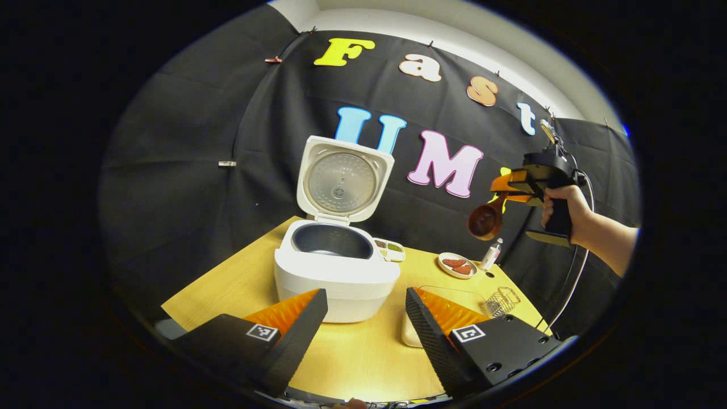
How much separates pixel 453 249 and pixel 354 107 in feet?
3.240

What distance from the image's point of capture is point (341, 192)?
0.508 meters

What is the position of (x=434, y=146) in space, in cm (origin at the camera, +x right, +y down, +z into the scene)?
(33.8, -34.3, 78.5)

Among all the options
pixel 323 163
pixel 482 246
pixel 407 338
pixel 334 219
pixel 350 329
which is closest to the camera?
pixel 407 338

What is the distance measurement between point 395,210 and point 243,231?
0.848m

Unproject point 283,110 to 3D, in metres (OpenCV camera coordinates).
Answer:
(-0.412, -0.571, 0.734)

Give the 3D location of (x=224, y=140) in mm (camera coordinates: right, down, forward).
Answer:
(-688, -380, 631)

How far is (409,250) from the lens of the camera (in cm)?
81.5

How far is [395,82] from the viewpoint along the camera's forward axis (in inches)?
27.68

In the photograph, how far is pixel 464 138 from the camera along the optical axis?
2.472 feet

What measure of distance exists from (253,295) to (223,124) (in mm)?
841

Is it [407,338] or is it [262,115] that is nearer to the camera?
[407,338]

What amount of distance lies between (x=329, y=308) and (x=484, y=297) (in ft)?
1.990

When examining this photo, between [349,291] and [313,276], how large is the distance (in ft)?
0.212

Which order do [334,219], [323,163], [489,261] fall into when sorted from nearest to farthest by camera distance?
[323,163], [334,219], [489,261]

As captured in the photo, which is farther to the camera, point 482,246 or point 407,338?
point 482,246

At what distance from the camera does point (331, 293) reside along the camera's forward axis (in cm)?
26.0

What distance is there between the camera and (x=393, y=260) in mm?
672

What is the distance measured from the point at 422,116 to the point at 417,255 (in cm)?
75.8

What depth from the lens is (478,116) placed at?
27.87 inches

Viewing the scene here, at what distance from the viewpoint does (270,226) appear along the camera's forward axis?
898 mm

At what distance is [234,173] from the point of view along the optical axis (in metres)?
0.762
